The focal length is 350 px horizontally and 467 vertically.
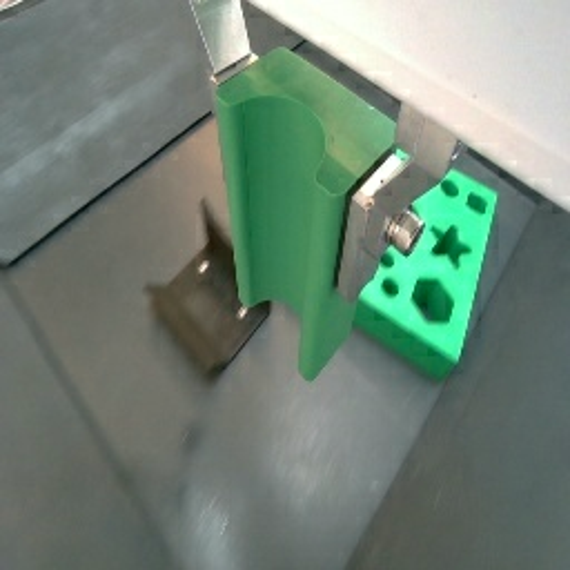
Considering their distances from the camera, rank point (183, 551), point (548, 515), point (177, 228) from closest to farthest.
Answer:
point (548, 515), point (183, 551), point (177, 228)

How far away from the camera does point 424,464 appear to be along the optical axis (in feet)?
1.204

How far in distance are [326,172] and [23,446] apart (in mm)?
368

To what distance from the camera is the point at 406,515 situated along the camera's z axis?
340mm

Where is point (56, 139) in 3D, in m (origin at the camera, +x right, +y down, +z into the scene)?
(-0.318, -0.157, 0.494)

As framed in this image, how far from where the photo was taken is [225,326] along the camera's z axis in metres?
0.443

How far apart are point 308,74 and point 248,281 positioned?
0.086m

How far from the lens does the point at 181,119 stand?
1.931ft

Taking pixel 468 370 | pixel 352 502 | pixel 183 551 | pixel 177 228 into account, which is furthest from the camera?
pixel 177 228

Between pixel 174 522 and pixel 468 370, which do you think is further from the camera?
pixel 468 370

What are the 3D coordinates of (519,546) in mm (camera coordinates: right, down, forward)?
(190, 154, 271)

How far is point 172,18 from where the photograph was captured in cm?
57.4

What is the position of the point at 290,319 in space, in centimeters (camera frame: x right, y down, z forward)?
(1.6, 3.4, 45.9)

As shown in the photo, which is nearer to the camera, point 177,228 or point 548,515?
point 548,515

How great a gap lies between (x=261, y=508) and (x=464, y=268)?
1.081 ft

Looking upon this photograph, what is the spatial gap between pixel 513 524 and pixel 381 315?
19.3 centimetres

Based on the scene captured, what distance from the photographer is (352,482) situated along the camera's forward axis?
37.9cm

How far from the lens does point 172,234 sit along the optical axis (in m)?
0.507

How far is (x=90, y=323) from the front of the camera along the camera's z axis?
1.453 feet

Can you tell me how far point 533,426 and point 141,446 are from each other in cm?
40.1

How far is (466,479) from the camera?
32.9cm

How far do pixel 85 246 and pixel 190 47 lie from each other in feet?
1.013

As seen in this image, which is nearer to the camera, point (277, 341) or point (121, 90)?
point (277, 341)
